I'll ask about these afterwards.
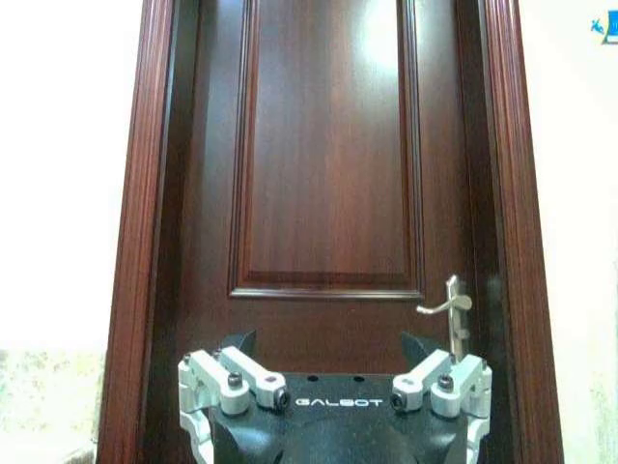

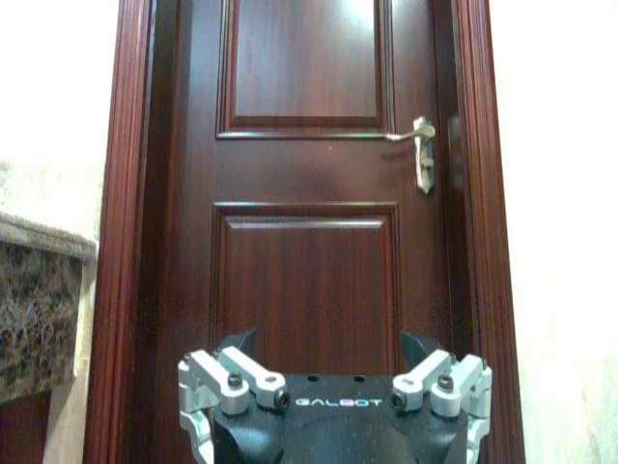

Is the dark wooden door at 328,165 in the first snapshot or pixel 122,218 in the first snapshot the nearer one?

pixel 122,218 in the first snapshot

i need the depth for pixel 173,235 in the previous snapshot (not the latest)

68.7 cm

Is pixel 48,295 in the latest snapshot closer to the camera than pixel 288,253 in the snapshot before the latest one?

yes

